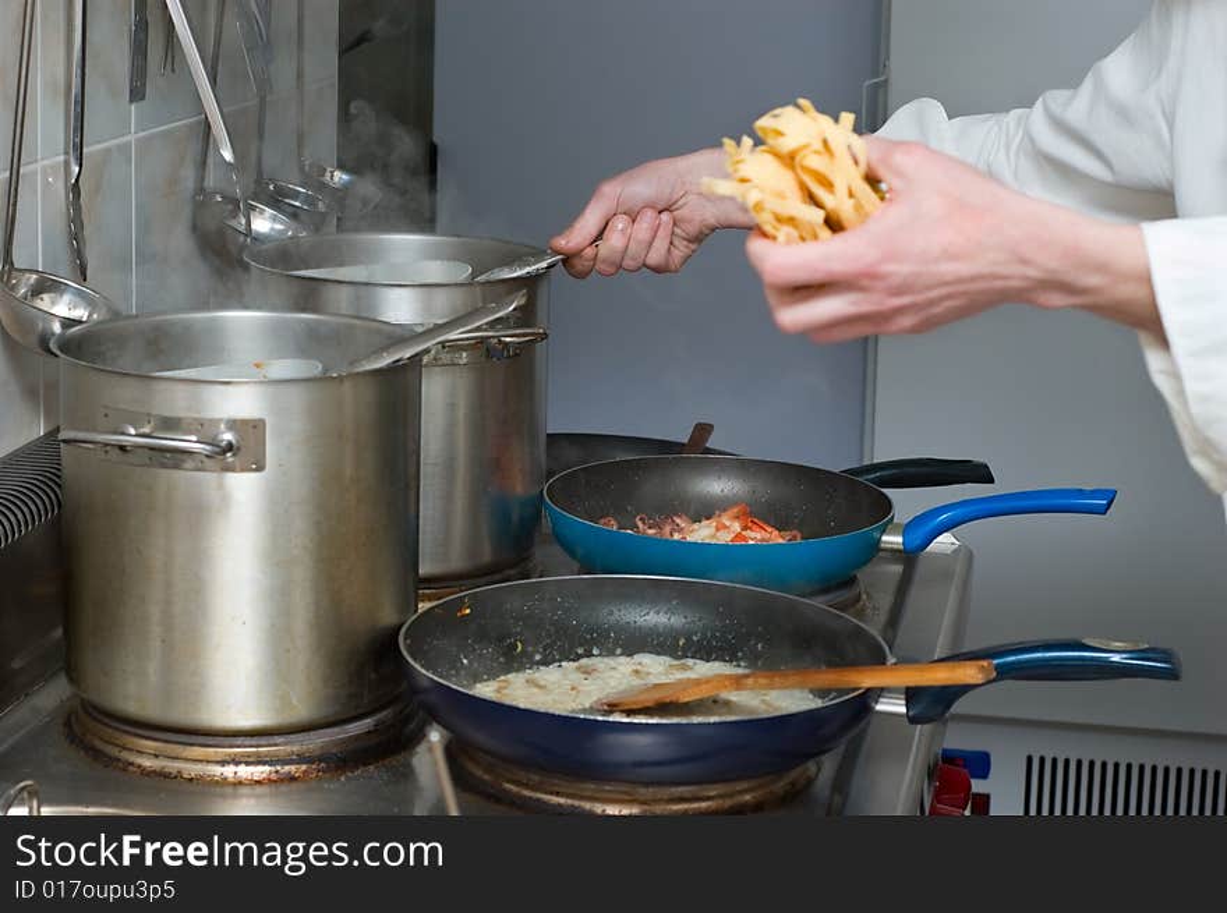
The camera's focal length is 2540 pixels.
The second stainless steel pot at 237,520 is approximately 0.24 meters in width.
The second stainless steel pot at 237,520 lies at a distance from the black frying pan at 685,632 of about 0.35 meters.
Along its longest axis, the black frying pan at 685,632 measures 0.48 meters.
